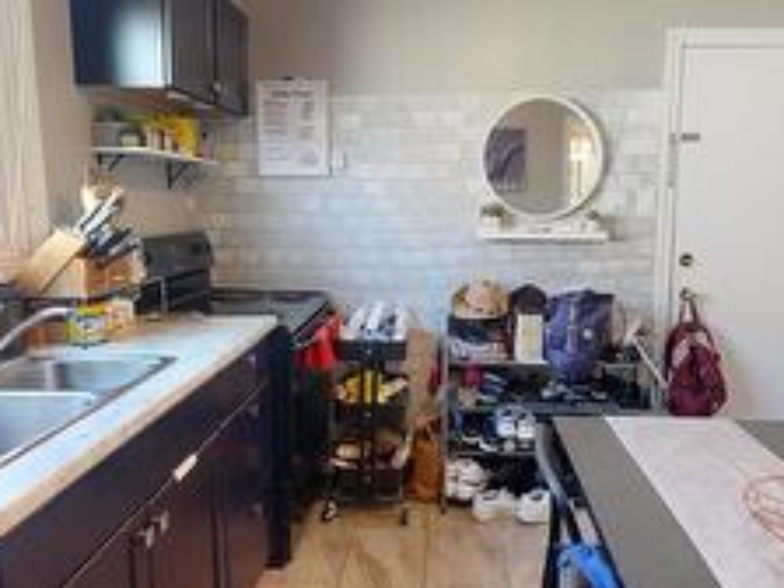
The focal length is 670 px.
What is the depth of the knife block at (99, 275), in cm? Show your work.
Edge pixels: (45, 289), (144, 278)
Actual size ≈ 28.0 cm
Size in the image = sqrt((144 - 45)^2 + (289 - 278)^2) = 100 px
Distance = focal length * actual size / size in the image = 670 * 28.0 / 100 = 187.6 cm
